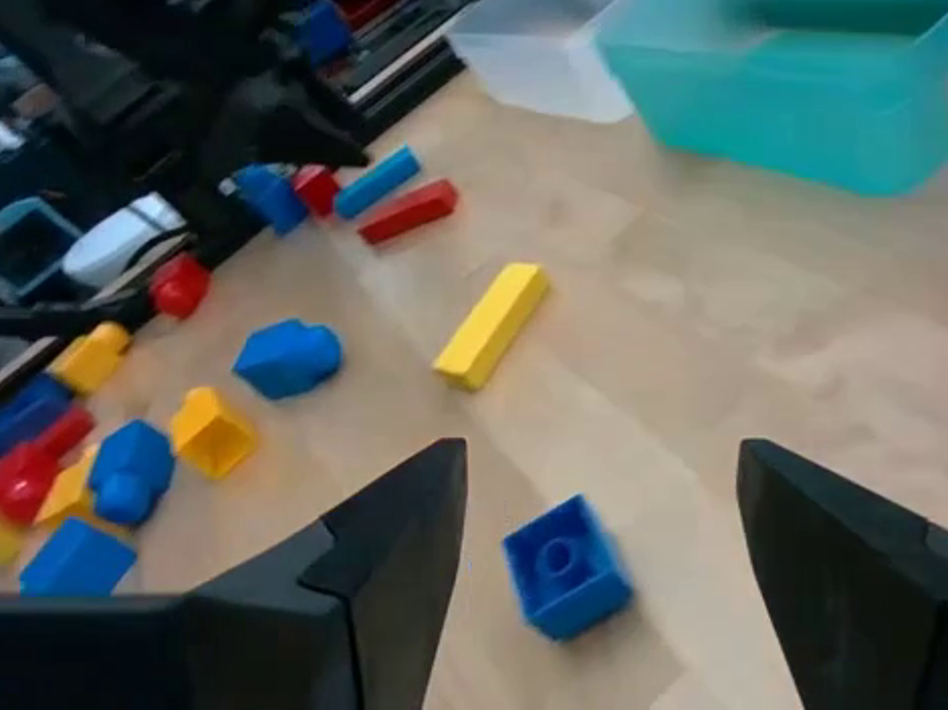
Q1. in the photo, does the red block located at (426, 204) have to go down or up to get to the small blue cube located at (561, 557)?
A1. down

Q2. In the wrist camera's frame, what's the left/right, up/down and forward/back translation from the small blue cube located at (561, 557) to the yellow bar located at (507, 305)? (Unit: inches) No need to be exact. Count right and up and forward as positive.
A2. -1, +4, +4

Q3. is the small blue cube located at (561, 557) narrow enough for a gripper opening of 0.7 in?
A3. no

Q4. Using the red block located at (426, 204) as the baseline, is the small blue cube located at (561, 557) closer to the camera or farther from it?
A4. closer

